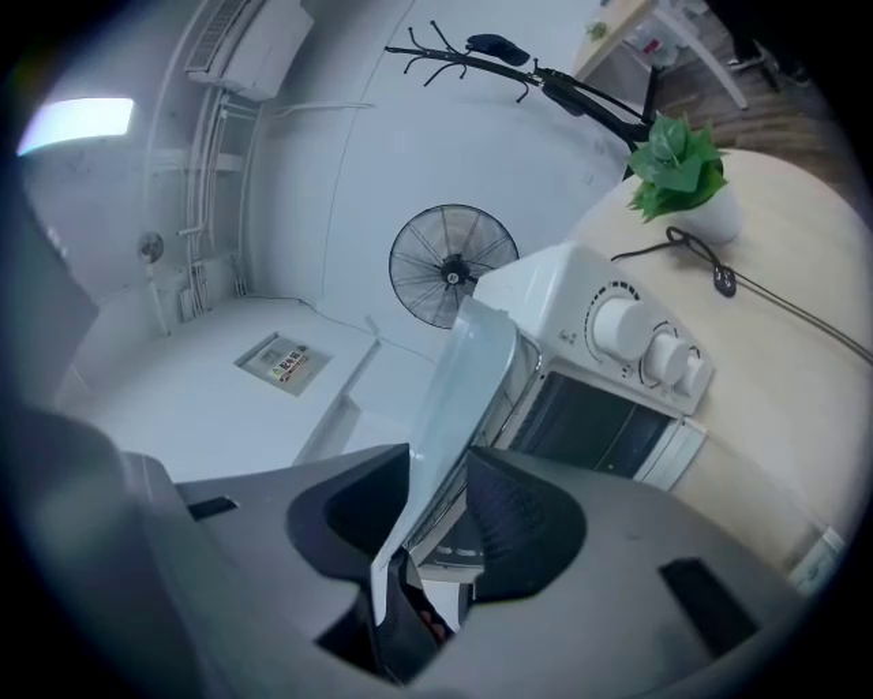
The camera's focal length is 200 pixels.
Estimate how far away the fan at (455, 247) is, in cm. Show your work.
Actual size ≈ 72.2 cm
Edge pixels: (402, 302), (488, 214)
Size in pixels = √((488 − 402)² + (302 − 214)²) = 123 px
Distance = focal length × actual size / size in pixels = 200 × 72.2 / 123 = 117.4 cm
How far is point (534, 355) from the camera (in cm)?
11.6
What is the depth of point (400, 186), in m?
1.265
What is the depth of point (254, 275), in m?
1.651
